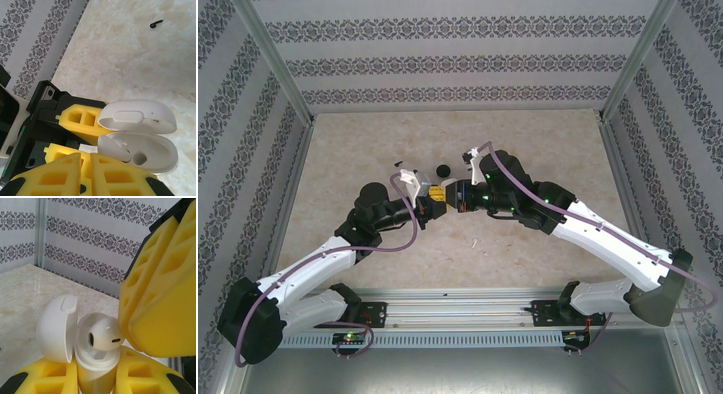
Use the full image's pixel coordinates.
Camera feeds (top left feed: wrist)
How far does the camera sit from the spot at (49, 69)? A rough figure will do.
72 centimeters
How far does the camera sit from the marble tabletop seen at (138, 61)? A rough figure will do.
45 centimeters
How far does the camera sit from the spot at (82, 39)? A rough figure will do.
63 centimeters
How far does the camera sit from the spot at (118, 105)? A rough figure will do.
10 centimeters
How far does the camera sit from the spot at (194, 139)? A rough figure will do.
32 centimeters
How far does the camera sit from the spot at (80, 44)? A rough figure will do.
62 centimeters
